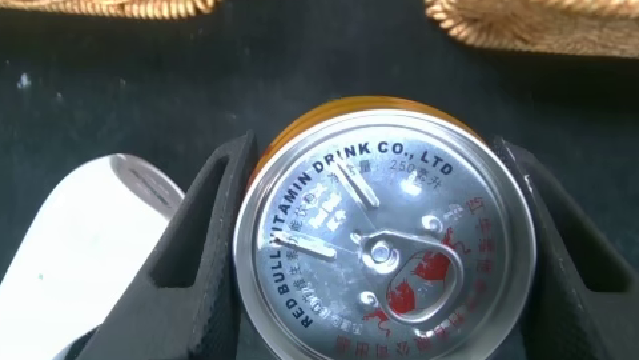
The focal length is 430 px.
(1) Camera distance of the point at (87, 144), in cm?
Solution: Approx. 18.1 centimeters
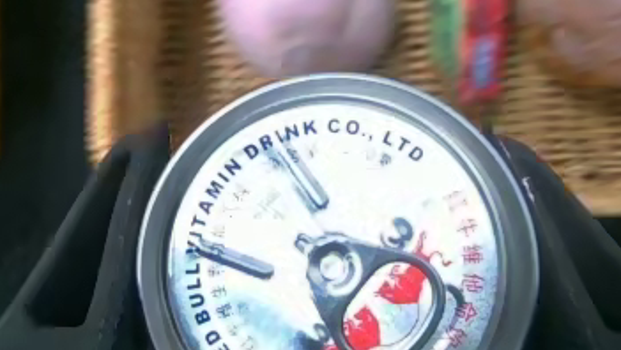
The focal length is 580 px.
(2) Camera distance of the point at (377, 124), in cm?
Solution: Approx. 9.8 centimeters
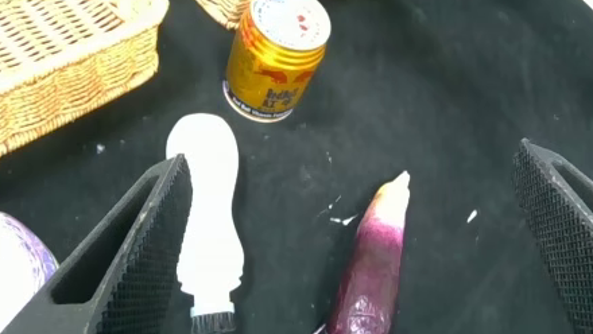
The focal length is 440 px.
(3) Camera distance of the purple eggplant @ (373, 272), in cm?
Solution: Approx. 28.9 centimeters
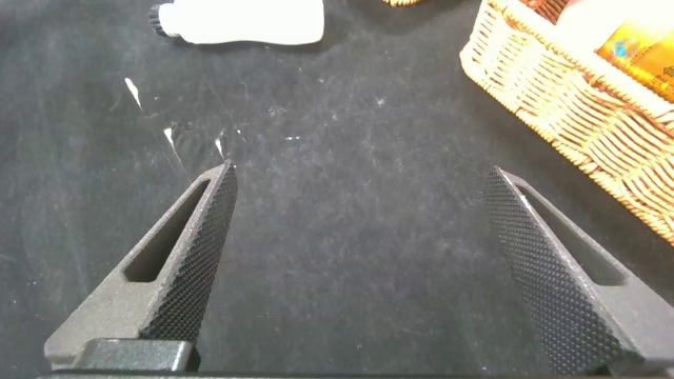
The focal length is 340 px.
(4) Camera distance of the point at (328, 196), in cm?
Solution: Approx. 23.9 centimeters
